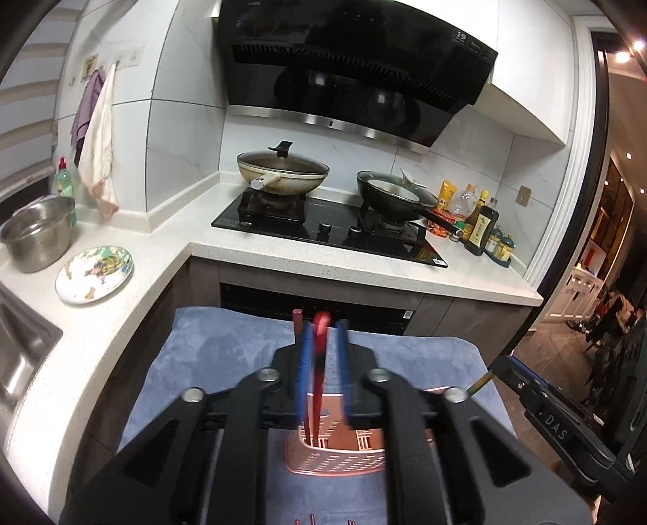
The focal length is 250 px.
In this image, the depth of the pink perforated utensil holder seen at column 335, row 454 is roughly 181 mm.
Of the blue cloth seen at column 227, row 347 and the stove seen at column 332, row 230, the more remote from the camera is the stove.
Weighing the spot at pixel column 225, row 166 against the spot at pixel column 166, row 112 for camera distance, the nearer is the spot at pixel column 166, row 112.
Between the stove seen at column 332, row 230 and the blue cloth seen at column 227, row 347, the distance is 515 mm.
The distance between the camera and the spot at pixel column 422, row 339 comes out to 525 mm.
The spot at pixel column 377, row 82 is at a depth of 718 mm.
